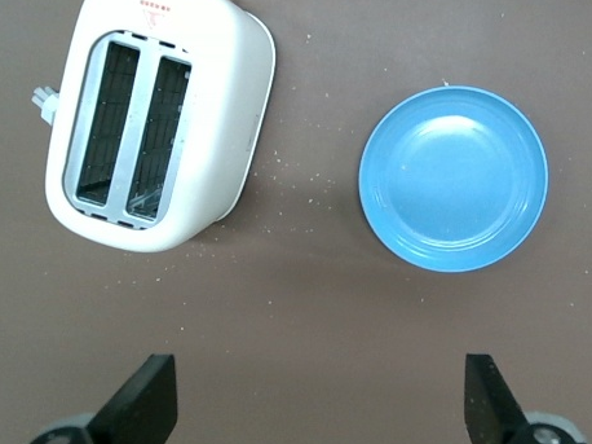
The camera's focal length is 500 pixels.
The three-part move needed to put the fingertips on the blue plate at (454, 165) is 4.7 inches to the right, 1.6 inches up and 15.1 inches forward.
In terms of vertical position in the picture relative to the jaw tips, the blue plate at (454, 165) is further up.
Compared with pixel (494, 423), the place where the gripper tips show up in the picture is higher.
